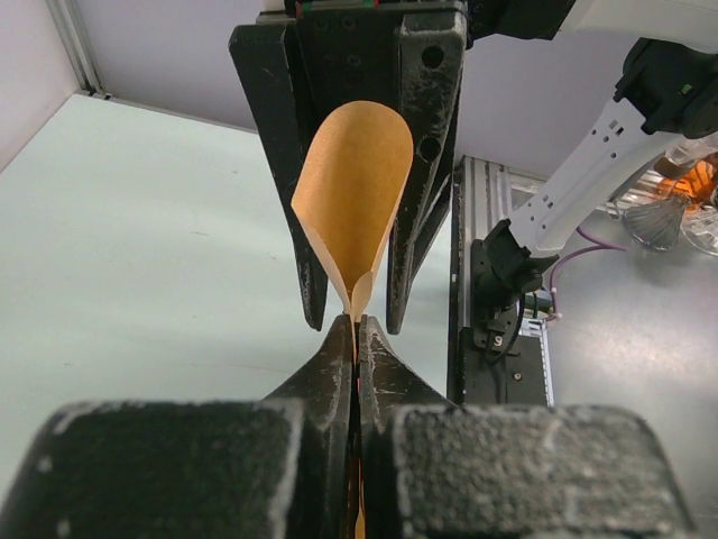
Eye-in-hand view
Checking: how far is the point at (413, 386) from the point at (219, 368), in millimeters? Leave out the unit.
508
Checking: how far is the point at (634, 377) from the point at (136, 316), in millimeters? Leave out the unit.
707
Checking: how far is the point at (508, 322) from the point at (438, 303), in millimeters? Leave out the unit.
106
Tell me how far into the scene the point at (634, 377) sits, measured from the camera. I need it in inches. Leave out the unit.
25.3
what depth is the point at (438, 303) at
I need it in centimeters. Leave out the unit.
66.2
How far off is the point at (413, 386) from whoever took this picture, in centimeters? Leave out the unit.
8.7
